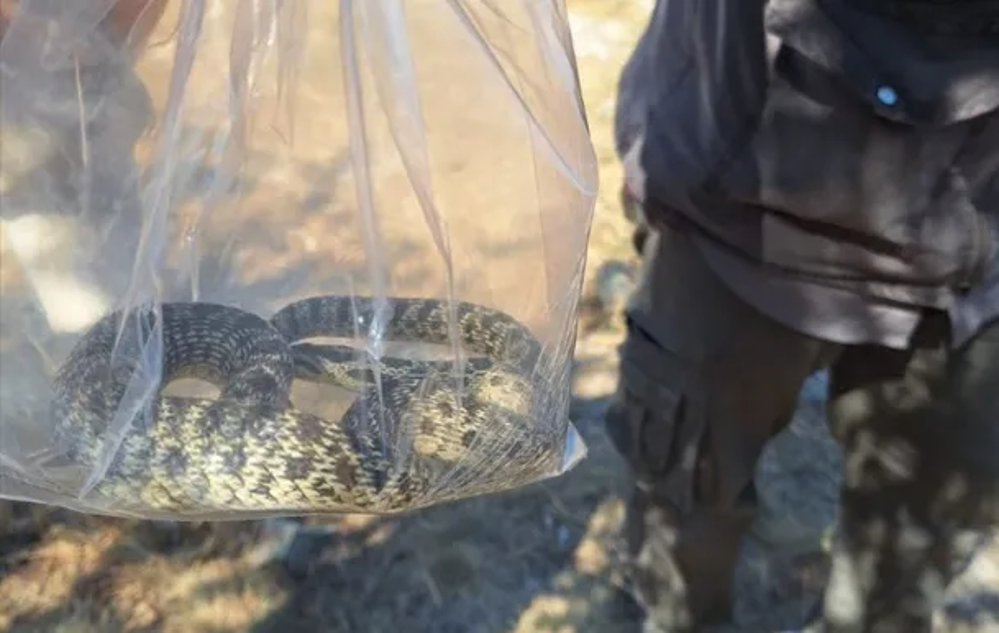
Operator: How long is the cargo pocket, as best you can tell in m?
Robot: 0.20 meters
